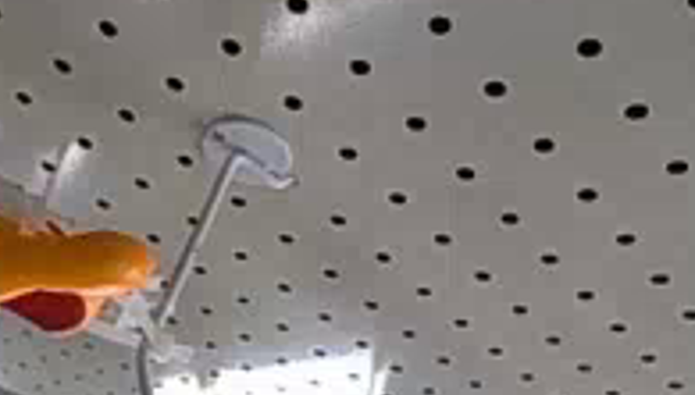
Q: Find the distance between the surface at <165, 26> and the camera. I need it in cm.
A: 24.0 cm.
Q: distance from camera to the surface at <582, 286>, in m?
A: 0.316 m.
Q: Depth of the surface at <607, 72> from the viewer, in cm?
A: 23.1 cm.
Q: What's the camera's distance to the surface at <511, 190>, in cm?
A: 27.7 cm.
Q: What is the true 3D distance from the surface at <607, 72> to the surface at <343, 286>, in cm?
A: 15.7 cm.
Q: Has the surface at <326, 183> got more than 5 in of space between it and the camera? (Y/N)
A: Y.
